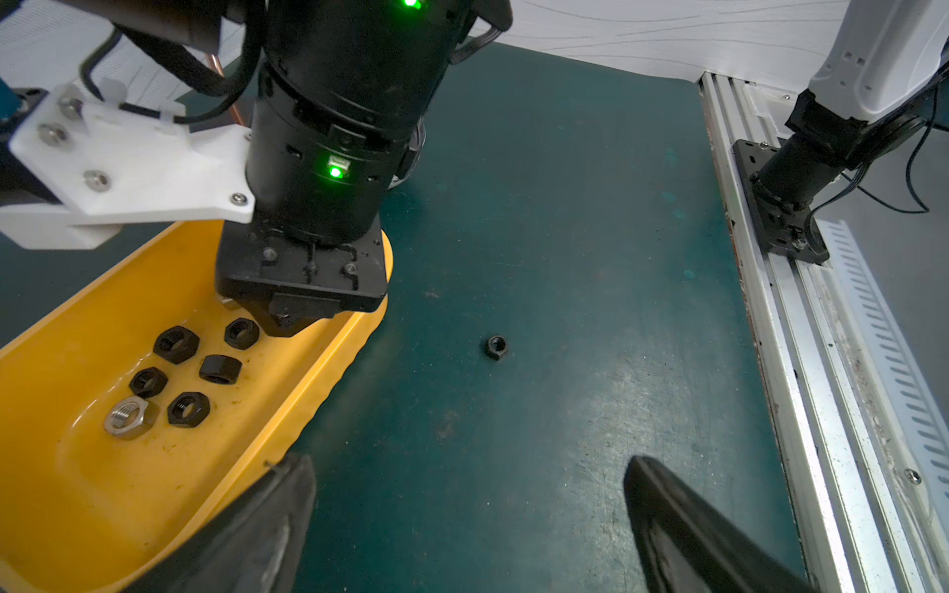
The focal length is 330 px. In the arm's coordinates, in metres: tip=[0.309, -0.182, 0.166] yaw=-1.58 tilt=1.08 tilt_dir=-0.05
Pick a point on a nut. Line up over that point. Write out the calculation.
Nut: at (496, 346)
Going straight down, the gripper lands at: (452, 510)
Error right in the picture ≈ 0.035 m
Error up in the picture ≈ 0.112 m
Picture right, in the arm's axes = (cos(yaw), sin(yaw)) = (cos(-1.58), sin(-1.58)) = (-0.009, -1.000)
Picture up, in the arm's axes = (-sin(yaw), cos(yaw)) = (1.000, -0.009)
Move = error right × picture right + error up × picture up = 0.035 × (-0.009, -1.000) + 0.112 × (1.000, -0.009) = (0.112, -0.036) m
New position = tip + move = (0.309, -0.182) + (0.112, -0.036) = (0.421, -0.218) m
Length of the move = √(0.112² + (-0.036)²) = 0.118 m
Lined up to begin with (within 0.02 m)? 0.118 ≥ 0.02, so no
